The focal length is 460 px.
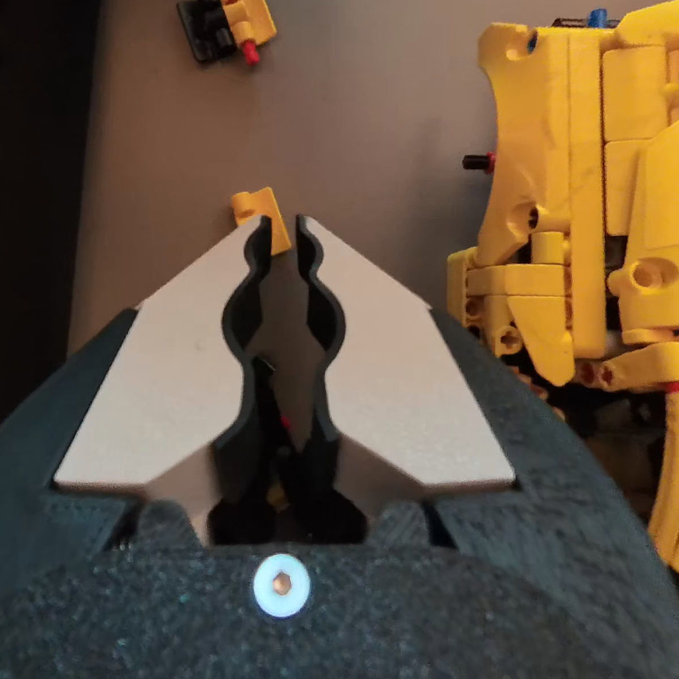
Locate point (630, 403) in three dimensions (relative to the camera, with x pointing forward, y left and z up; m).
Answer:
(0.130, -0.072, -0.014)

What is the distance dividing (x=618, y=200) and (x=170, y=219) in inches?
5.34

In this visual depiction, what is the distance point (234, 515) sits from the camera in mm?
161

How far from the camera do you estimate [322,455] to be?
79 mm

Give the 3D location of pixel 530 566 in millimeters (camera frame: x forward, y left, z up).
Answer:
(63, -22, -26)

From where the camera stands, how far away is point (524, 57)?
120mm

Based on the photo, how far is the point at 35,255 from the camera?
136 mm

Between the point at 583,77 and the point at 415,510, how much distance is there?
0.386ft

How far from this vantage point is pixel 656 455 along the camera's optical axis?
6.21 inches

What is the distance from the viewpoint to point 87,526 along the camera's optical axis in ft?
0.197

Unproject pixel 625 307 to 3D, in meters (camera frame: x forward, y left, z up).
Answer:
(0.117, -0.066, 0.009)

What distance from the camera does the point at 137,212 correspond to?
0.502ft

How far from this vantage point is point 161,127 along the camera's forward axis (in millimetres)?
151

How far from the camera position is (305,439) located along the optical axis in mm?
166
